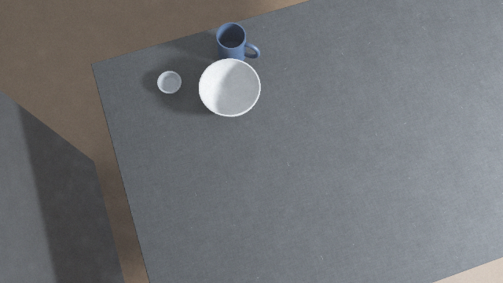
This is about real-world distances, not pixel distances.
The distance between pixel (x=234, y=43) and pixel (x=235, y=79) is 3.7 inches.
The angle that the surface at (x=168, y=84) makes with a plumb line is 89 deg.
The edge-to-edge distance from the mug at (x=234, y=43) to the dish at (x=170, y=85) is 4.1 inches.
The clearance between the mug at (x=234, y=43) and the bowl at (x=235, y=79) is 0.2 inches.
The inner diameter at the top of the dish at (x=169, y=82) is 1.9 inches.
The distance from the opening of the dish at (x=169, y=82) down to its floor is 0.6 inches.
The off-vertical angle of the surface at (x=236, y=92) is 90 deg.
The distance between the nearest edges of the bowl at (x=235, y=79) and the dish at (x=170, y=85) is 2.1 inches.
